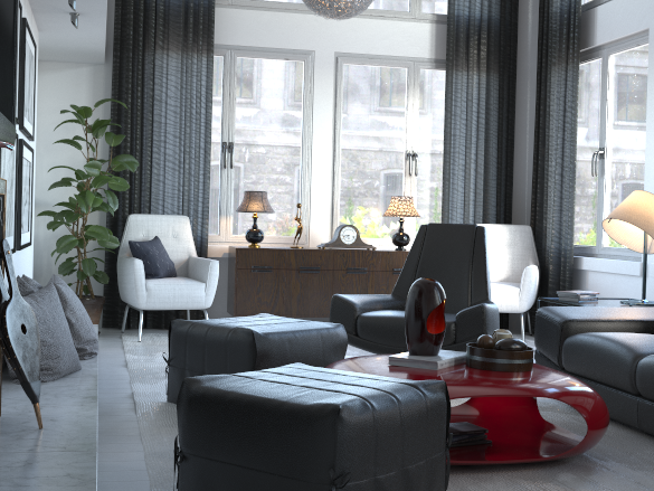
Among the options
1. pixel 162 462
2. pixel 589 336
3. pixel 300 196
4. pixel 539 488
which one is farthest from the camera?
pixel 300 196

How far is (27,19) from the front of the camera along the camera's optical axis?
4.95m

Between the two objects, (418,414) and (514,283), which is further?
(514,283)

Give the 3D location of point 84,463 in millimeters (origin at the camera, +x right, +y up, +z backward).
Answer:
(-647, -581, -2646)

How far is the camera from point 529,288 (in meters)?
6.89

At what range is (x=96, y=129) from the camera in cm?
646

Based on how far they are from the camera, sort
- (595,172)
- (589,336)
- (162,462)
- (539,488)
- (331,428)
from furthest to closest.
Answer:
(595,172)
(589,336)
(162,462)
(539,488)
(331,428)

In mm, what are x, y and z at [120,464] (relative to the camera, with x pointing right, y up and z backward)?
(-677, -717, -3252)

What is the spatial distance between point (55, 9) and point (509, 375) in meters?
3.21

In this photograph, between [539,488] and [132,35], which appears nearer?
[539,488]

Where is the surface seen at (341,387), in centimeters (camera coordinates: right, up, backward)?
(4, -38, -264)

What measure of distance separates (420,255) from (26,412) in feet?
8.62

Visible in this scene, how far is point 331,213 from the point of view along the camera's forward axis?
7.50 m

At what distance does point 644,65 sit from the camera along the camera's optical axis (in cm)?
638

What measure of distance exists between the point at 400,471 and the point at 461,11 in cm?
552

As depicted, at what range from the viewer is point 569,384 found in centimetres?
339

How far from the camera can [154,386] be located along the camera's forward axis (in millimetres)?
4723

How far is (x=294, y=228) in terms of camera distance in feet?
24.4

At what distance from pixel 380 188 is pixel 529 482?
4.62m

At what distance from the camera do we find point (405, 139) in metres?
7.61

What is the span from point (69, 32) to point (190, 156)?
4.94 feet

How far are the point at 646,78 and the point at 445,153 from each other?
1.69 meters

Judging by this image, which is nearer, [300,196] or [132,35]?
[132,35]
